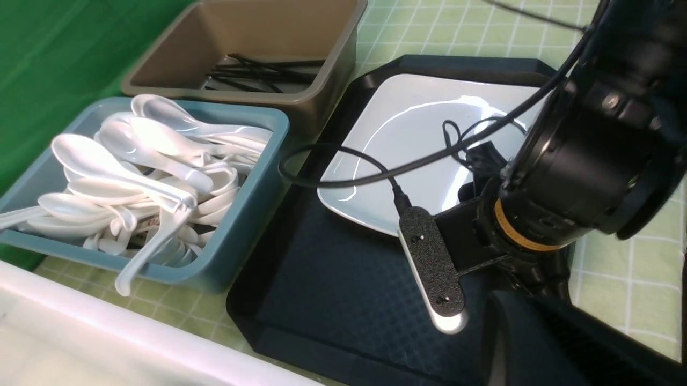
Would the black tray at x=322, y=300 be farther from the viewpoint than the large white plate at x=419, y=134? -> No.
